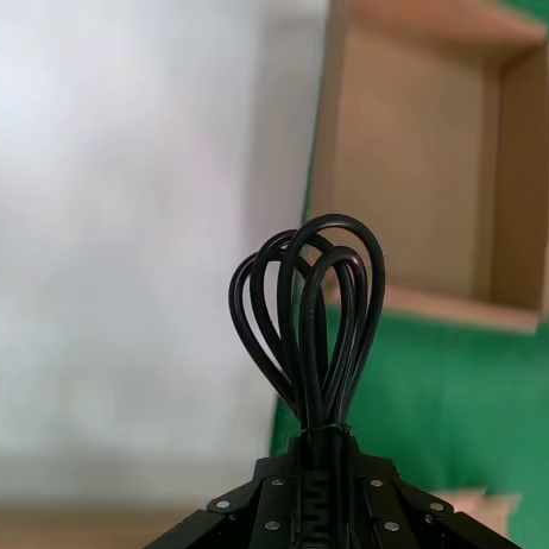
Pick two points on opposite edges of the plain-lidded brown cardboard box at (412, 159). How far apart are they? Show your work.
Actual size ≈ 18.2 cm
Endpoints: (315, 153), (546, 169)
Size in the image = √((546 − 315)² + (169 − 153)²) = 232 px
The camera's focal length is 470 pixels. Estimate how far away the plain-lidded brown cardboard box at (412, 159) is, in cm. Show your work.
Depth = focal length × actual size / size in the image = 470 × 18.2 / 232 = 36.9 cm
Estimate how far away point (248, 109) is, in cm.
34.6
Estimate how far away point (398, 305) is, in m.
0.314
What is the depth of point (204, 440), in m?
0.309
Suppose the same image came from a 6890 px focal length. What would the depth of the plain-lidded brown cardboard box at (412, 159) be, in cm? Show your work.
Depth = focal length × actual size / size in the image = 6890 × 18.2 / 232 = 540.5 cm
